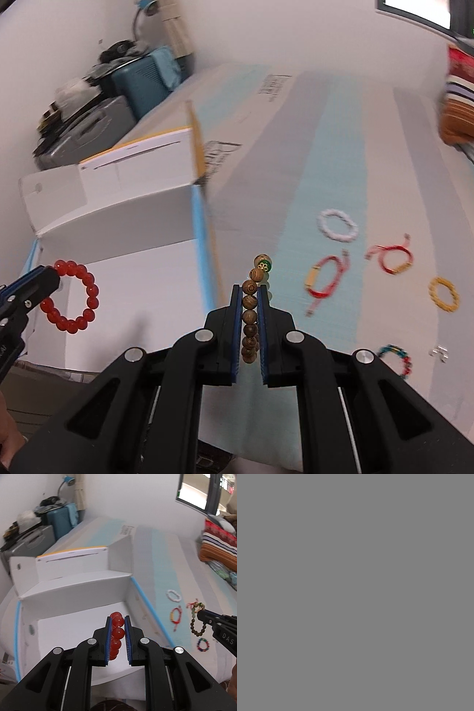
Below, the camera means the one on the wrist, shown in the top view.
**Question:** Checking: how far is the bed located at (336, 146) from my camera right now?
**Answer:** around 51.3 cm

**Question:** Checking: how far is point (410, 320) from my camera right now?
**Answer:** around 24.6 cm

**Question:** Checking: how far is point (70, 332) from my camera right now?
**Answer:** around 14.8 cm

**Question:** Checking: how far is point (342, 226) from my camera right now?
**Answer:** around 36.4 cm

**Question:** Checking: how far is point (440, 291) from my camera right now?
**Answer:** around 25.4 cm

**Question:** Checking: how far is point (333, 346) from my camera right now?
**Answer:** around 25.6 cm

